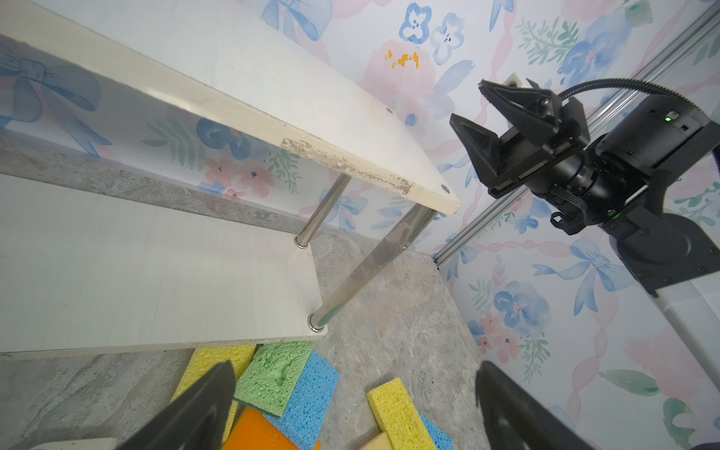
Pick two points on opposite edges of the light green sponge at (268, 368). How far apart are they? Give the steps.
Physical size ≈ 7.1 cm
Edge pixels: (251, 361), (297, 382)
Apparent size = √((297 - 251)² + (382 - 361)²) = 51 px
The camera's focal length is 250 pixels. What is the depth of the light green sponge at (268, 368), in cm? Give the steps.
Depth = focal length · physical size / apparent size = 250 · 7.1 / 51 = 34.8 cm
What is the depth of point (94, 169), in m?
0.431
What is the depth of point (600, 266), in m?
0.637
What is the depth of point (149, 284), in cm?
31.1
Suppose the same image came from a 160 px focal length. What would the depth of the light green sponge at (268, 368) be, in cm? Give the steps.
Depth = focal length · physical size / apparent size = 160 · 7.1 / 51 = 22.3 cm
